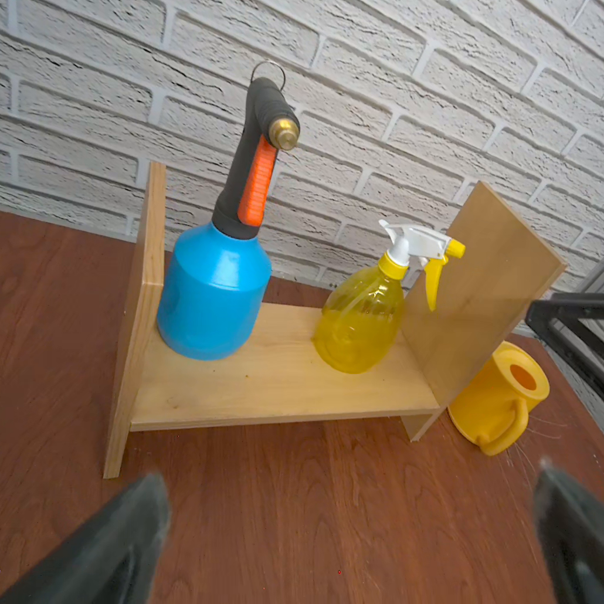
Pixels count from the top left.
Question: What lateral offset do the fingertips have to make up to be aligned with the yellow trigger bottle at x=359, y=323, in centimeters? Return JSON. Count right as positive.
Answer: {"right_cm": 0.7}

Question: Please check if the fingers are aligned to the blue pump sprayer within 5 centimeters. Return JSON.
Answer: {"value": false}

Question: In gripper-forward terms, how far away is the yellow trigger bottle from the tips, in centimeters? Return JSON.
Answer: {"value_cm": 29.2}

